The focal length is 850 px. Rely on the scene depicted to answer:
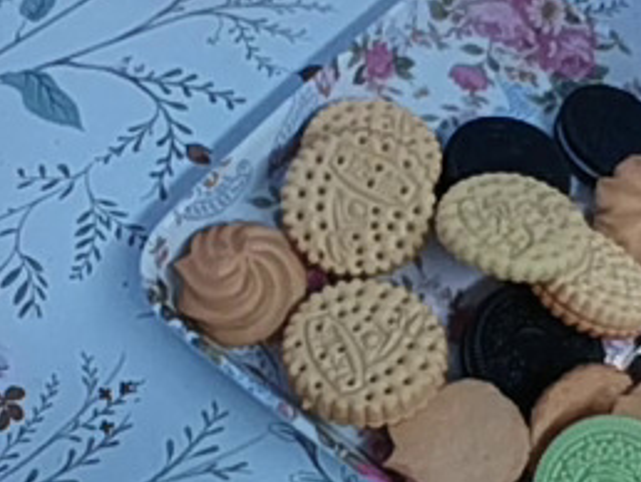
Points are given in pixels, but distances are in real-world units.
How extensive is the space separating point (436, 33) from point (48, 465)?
217 millimetres

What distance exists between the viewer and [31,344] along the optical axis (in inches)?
9.85

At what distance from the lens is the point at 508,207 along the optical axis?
0.26m

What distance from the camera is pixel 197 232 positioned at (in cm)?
26.6

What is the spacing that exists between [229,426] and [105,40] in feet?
0.51

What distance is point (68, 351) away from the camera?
9.87 inches

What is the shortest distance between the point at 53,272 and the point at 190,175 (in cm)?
5.7

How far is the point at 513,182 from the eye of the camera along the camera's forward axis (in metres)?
0.27

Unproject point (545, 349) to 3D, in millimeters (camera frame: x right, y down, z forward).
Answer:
(68, 33, 249)

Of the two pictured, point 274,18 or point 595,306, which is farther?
point 274,18

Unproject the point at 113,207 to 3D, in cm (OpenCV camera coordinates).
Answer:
(-6.9, -1.2, 27.7)

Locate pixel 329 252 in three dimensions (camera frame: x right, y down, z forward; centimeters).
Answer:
(0.3, 0.3, 26.2)

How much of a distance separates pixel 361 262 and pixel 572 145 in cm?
9.7

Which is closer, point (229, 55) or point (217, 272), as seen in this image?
point (217, 272)

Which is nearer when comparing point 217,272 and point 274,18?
point 217,272

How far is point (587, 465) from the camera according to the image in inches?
8.63

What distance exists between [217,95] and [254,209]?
0.05 m

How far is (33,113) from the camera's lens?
291 millimetres

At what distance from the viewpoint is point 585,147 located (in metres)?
0.30

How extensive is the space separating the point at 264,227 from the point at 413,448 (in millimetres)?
83

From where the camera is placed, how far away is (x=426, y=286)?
0.890ft
